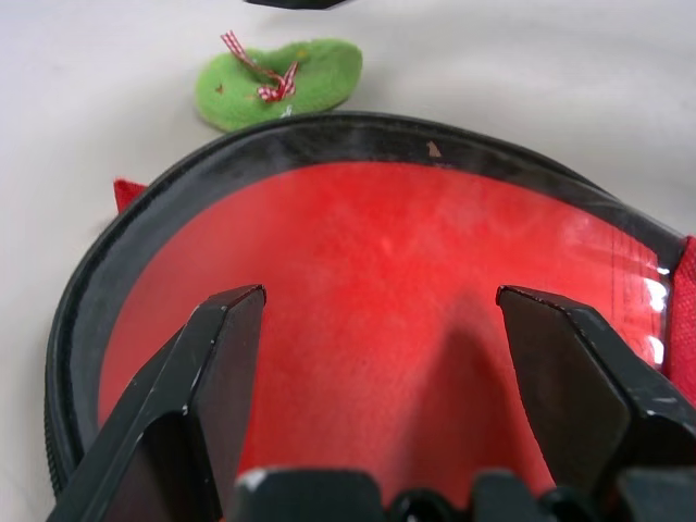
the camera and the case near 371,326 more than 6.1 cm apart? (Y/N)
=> Y
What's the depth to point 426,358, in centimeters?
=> about 10.9 cm
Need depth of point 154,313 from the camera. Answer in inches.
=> about 4.5 in
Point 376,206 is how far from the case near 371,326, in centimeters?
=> about 4.7 cm
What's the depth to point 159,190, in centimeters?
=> about 13.5 cm
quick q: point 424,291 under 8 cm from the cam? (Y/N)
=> N
